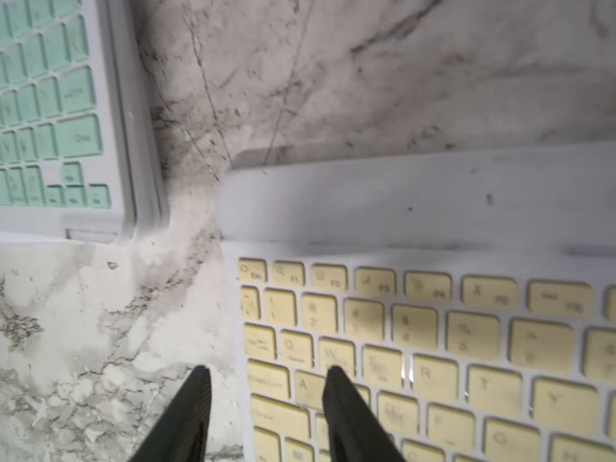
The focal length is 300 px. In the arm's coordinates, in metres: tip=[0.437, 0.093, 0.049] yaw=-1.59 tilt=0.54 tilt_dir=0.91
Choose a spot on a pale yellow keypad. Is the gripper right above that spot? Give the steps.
Pale yellow keypad: at (492, 351)
Spot straight below the gripper: (308, 331)
Offset right in the image: about 0.064 m
Offset up in the image: about 0.009 m, after correcting for the viewing angle (in raw pixels, the point is below the landing spot)
Image right, in the arm's axes = (cos(yaw), sin(yaw)) = (cos(-1.59), sin(-1.59)) = (-0.019, -1.000)
Image up, in the arm's axes = (-sin(yaw), cos(yaw)) = (1.000, -0.019)
Move = offset right * image right + offset up * image up = 0.064 * (-0.019, -1.000) + 0.009 * (1.000, -0.019) = (0.008, -0.064) m
Target = tip + move = (0.437, 0.093) + (0.008, -0.064) = (0.445, 0.029) m
Distance to move = sqrt(0.008^2 + (-0.064)^2) = 0.064 m
Lined up (within 0.02 m)? 0.064 >= 0.02, so no
